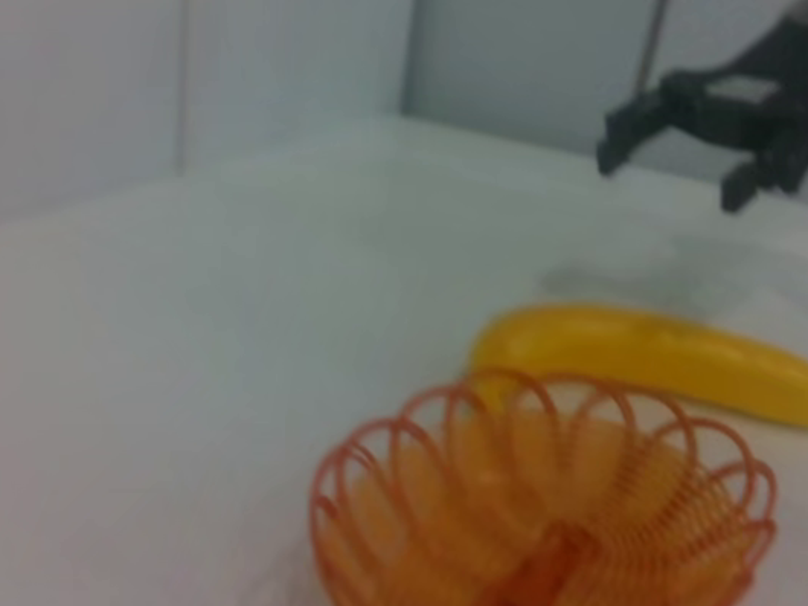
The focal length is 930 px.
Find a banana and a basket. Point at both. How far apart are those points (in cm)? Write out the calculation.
Banana: pixel (634, 348), depth ~ 50.1 cm
Basket: pixel (554, 502), depth ~ 36.1 cm
Difference across the image ~ 8.8 cm
Depth difference = 50.1 - 36.1 = 14.0 cm
Total distance = sqrt(difference across the image**2 + depth difference**2) = sqrt(8.8**2 + 14.0**2) = 16.5 cm
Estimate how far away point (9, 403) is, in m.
0.45
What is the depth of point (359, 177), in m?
0.83
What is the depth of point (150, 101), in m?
0.71
